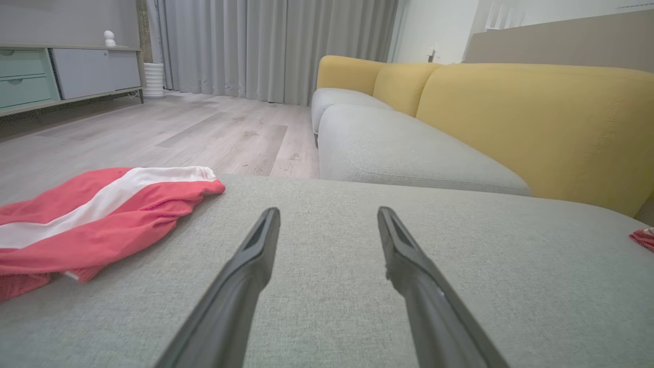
[INFO] the surface at (x=183, y=36)/the surface at (x=569, y=298) closer to camera: the surface at (x=569, y=298)
[INFO] lens-to-surface at (x=245, y=23) distance: 3.11 m
[INFO] the surface at (x=462, y=279) distance from lens: 0.25 m
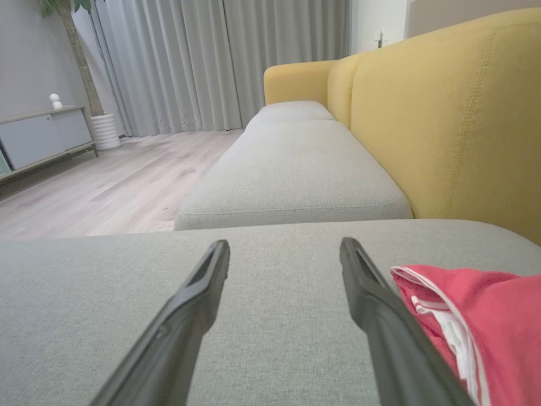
[INFO] the surface at (x=246, y=21)/the surface at (x=267, y=215) closer to camera: the surface at (x=267, y=215)
[INFO] lens-to-surface at (x=10, y=59) distance: 2.38 m
[INFO] the surface at (x=344, y=380) distance from lens: 0.20 m
